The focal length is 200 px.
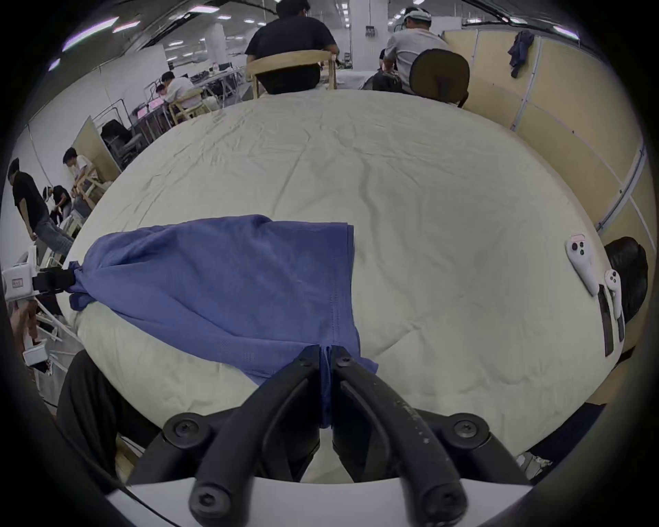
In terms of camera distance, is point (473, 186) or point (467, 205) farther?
point (473, 186)

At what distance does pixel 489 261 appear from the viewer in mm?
175

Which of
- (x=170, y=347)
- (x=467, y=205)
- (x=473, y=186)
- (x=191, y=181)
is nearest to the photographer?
(x=170, y=347)

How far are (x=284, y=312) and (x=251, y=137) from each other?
0.43 meters

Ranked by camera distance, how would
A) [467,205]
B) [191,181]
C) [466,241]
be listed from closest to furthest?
[466,241], [467,205], [191,181]

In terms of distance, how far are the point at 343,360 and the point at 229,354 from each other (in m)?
0.11

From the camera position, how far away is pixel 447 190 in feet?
0.78

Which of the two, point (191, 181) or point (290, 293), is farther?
point (191, 181)

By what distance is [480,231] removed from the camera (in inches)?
7.80

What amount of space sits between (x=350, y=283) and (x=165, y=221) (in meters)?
0.32

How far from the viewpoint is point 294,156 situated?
300 millimetres

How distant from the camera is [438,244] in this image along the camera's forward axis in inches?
7.51

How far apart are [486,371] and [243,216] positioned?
0.29 m

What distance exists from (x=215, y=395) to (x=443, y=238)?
10.87 inches

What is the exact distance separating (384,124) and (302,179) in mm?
292

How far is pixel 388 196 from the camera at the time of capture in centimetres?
23.3

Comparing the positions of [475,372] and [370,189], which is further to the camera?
[370,189]

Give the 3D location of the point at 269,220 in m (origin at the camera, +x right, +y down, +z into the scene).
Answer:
(-0.066, -0.048, 0.204)

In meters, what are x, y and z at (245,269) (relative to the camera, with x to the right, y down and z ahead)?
(-0.078, 0.005, 0.170)

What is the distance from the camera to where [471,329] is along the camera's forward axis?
14.1cm

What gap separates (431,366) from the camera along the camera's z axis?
0.13 m

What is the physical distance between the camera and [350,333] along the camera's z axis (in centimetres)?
14.9

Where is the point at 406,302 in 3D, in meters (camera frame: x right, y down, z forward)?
(0.067, 0.034, 0.161)
